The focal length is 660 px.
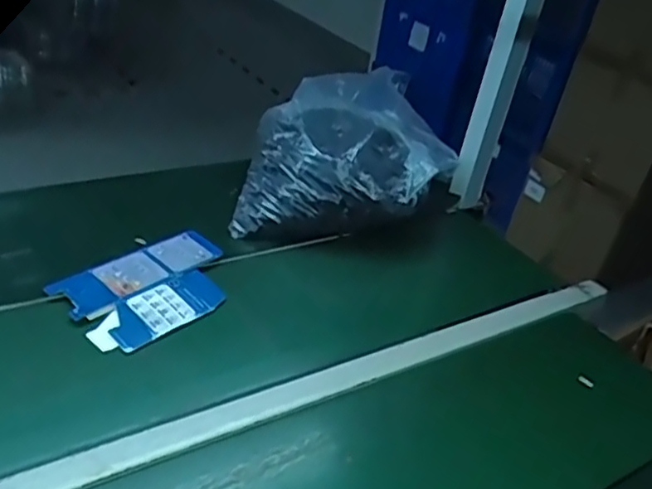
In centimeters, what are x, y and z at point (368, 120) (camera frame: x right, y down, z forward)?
(6.9, -20.0, 105.8)

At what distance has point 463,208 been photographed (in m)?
1.174

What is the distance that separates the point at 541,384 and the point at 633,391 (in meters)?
0.120

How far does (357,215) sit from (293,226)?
10.4 cm

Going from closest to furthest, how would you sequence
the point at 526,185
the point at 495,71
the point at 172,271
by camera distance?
the point at 172,271 → the point at 495,71 → the point at 526,185

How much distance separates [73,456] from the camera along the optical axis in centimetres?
65.7

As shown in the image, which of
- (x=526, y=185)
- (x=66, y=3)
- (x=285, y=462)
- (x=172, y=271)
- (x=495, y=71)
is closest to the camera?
(x=285, y=462)

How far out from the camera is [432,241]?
3.728 ft

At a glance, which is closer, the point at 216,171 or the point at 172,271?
the point at 172,271

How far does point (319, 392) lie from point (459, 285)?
460 mm

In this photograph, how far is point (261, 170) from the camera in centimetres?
101.4

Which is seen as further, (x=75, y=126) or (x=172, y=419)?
(x=75, y=126)

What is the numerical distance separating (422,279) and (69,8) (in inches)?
80.64

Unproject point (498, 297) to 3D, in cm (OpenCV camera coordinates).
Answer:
(30.9, 9.4, 117.6)

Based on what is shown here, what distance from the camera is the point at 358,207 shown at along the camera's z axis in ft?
3.294

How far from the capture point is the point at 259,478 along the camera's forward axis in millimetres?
676

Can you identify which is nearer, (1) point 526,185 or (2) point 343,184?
(2) point 343,184

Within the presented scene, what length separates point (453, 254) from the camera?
3.819 feet

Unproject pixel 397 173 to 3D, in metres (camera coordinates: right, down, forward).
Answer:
(0.112, -0.111, 1.024)

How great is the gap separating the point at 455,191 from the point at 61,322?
69.7 centimetres

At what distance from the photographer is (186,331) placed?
32.35 inches

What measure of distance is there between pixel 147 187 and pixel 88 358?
14.06 inches

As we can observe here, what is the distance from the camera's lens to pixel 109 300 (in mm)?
824
